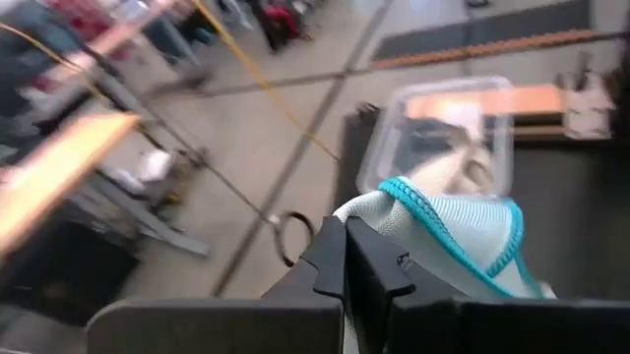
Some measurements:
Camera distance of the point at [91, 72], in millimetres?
2308mm
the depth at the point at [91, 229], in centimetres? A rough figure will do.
198cm
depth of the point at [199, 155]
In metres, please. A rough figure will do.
2.96m
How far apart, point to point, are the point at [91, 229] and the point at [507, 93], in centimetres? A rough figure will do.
232cm
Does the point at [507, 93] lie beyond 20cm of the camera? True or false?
True
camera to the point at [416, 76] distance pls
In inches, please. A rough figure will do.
94in
